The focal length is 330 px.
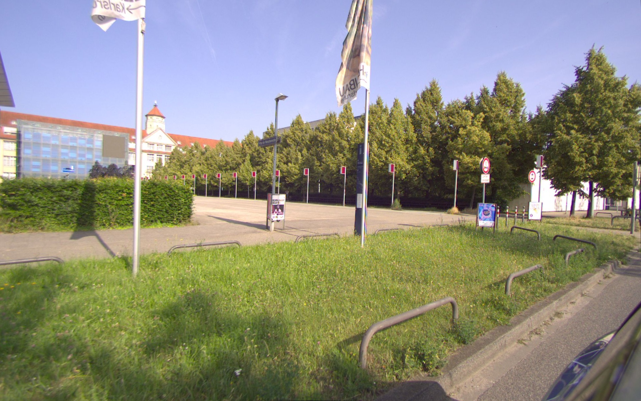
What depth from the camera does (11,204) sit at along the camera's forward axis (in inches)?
359

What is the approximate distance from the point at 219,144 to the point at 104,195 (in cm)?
7096

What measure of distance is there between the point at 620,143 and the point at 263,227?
23.1 metres

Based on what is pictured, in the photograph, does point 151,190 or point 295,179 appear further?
point 295,179

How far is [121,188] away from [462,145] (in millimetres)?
24340

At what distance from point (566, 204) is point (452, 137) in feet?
78.8

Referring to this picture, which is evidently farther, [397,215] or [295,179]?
[295,179]

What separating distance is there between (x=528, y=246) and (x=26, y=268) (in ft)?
36.0

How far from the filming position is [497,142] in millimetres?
29254

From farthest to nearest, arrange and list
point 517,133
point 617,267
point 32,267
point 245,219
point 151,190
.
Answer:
point 517,133
point 245,219
point 151,190
point 617,267
point 32,267

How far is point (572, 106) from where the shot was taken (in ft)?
69.9

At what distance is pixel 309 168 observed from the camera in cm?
4416

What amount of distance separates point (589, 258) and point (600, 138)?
59.4 ft

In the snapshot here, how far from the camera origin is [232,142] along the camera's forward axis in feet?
236

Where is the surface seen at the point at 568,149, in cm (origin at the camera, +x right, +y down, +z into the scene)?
(1593, -286, 2096)

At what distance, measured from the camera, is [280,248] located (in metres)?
7.35

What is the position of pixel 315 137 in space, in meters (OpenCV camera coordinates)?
(-0.13, -8.59, 50.09)

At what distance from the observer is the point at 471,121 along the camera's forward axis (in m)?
30.5

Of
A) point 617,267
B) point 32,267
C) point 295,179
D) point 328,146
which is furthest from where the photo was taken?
point 295,179

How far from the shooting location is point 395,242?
875 cm

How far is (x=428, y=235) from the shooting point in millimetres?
9792

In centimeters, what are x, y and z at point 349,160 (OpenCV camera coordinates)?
(368, -393, 3703)

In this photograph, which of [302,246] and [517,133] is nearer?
[302,246]
